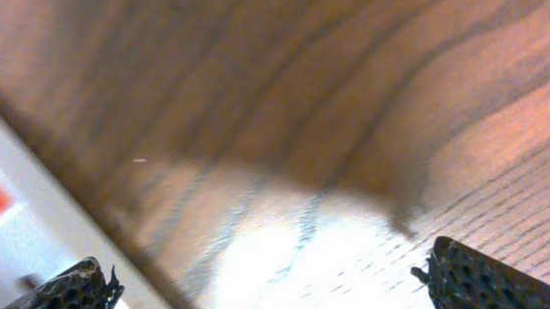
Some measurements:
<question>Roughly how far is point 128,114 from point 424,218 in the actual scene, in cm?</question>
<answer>About 10.8 centimeters apart.</answer>
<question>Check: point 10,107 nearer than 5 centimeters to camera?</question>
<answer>no</answer>
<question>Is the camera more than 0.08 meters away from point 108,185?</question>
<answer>yes</answer>
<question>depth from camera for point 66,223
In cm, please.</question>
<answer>Roughly 10.4 centimeters.</answer>
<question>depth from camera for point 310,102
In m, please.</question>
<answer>Close to 0.107 meters.</answer>
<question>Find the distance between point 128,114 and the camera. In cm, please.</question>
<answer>It's 10.9 centimeters away.</answer>
